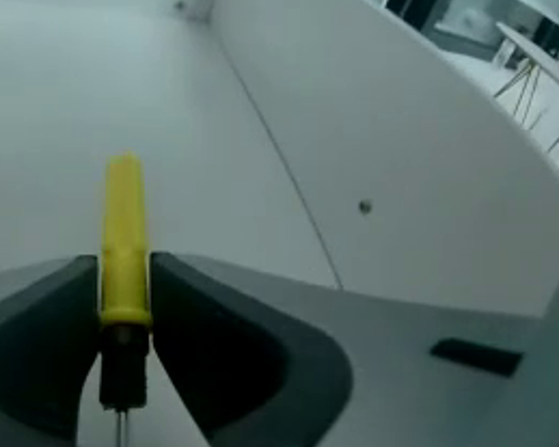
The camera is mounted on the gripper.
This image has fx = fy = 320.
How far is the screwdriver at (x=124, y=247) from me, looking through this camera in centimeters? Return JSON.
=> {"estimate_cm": 10.9}
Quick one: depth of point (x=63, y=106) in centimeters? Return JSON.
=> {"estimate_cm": 16.3}
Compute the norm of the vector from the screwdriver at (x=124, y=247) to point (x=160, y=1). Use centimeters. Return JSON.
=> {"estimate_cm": 27.6}
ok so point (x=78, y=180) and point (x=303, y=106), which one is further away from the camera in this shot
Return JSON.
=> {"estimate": "point (x=303, y=106)"}
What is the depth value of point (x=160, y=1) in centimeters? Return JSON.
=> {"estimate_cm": 25.7}
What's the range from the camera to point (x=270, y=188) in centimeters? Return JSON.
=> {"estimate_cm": 20.6}
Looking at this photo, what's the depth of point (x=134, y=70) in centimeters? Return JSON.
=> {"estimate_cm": 21.1}
